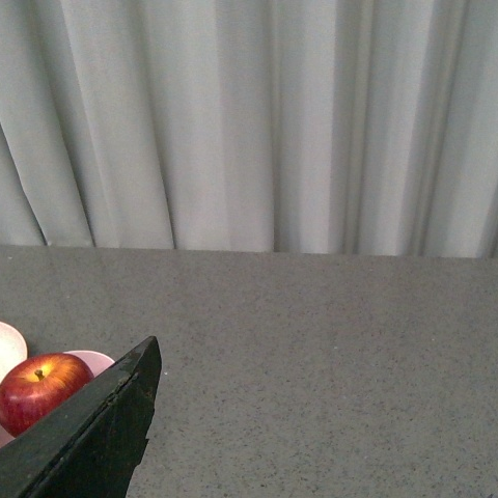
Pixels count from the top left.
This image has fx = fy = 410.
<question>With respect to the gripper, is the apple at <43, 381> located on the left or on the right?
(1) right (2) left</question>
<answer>2</answer>
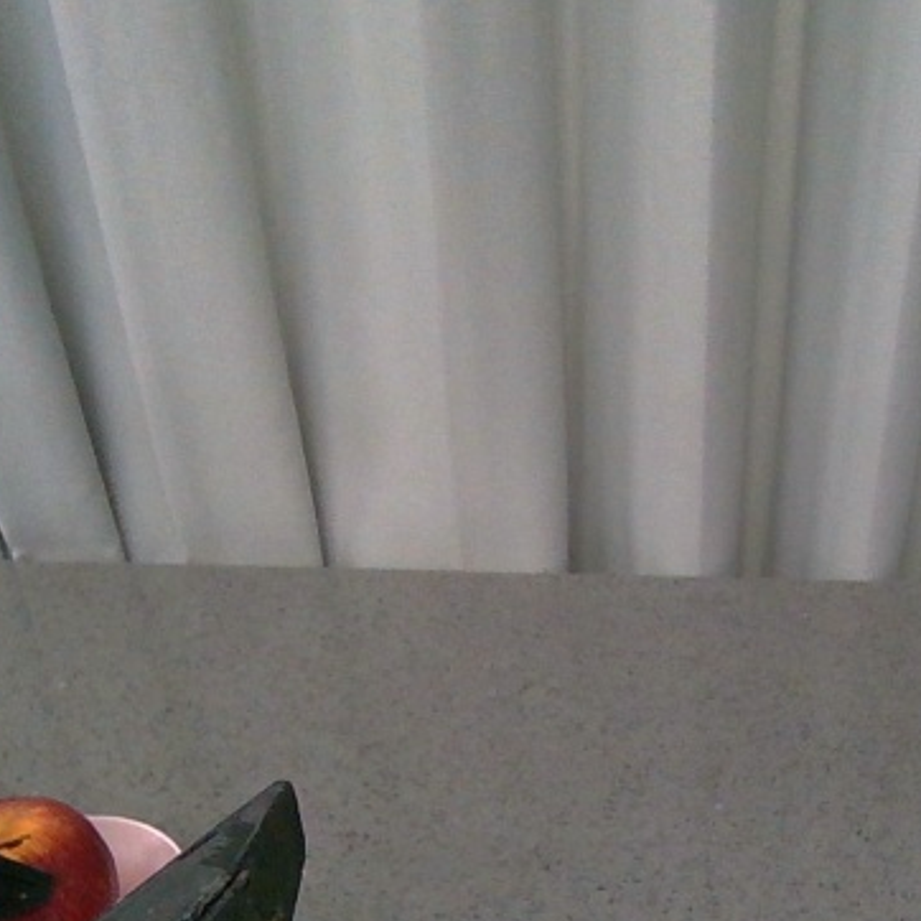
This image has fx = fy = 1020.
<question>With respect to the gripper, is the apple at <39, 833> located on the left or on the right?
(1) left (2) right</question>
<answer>1</answer>
